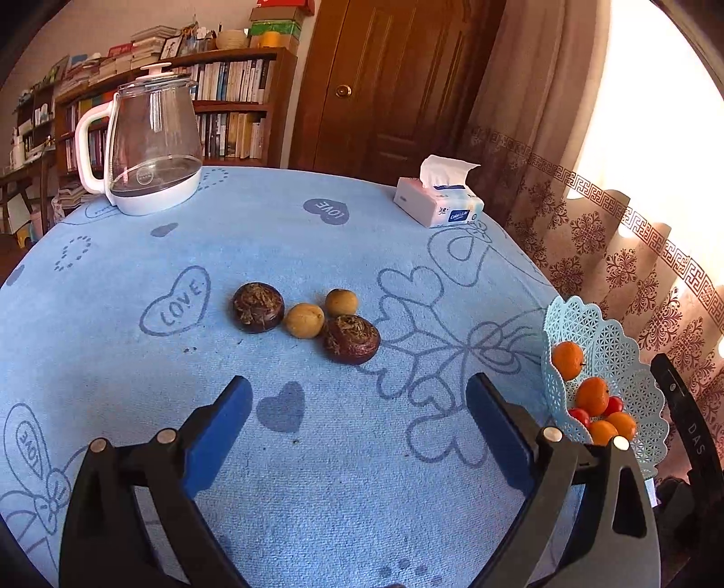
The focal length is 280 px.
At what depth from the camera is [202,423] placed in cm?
7.2

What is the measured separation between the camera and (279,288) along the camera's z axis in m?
0.234

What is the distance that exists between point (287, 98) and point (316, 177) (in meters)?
0.940

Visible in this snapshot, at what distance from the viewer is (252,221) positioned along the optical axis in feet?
0.994

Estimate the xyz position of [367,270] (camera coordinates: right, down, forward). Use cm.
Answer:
(0.8, -2.8, 27.9)

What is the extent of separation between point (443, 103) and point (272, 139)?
0.820 m

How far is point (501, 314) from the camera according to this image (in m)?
0.278

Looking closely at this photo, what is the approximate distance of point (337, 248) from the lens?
29.8cm

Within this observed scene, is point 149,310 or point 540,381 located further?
point 540,381

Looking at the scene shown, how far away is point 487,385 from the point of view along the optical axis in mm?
94

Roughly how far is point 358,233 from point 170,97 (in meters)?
0.318

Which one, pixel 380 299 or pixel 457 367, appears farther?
pixel 380 299

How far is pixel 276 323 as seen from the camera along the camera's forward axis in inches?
7.78

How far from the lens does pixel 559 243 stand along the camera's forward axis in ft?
2.211

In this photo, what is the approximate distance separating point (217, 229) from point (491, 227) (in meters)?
0.446

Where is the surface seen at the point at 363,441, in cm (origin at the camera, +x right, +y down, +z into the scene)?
(0.3, 8.7, 15.5)

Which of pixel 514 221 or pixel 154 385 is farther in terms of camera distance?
pixel 514 221

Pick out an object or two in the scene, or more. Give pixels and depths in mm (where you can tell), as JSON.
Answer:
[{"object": "glass kettle", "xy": [151, 140]}, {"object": "tissue pack", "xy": [438, 204], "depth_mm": 368}, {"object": "tablecloth", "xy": [316, 253], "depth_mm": 282}]
